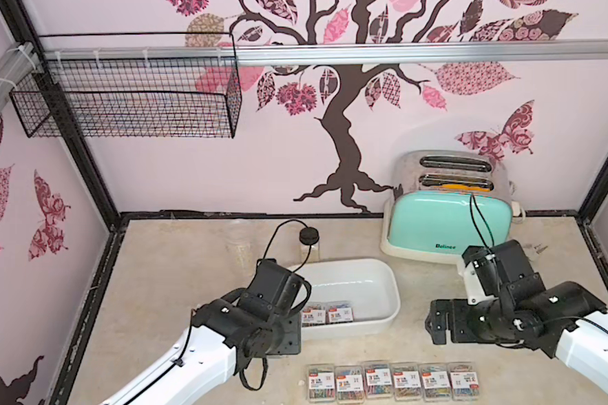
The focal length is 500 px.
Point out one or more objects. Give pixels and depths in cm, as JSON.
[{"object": "paper clip box", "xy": [436, 378], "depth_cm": 93.1}, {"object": "paper clip box", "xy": [465, 386], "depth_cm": 92.3}, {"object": "paper clip box side-left", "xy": [348, 382], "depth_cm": 92.9}, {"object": "paper clip box", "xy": [377, 377], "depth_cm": 93.3}, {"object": "paper clip box", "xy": [407, 377], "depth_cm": 93.4}, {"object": "paper clip box", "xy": [321, 379], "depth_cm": 93.0}]
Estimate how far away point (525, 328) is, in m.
0.58
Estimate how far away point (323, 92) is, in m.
1.03
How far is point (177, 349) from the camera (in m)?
0.54
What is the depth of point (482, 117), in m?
1.08
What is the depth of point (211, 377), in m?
0.55
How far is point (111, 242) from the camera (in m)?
1.25
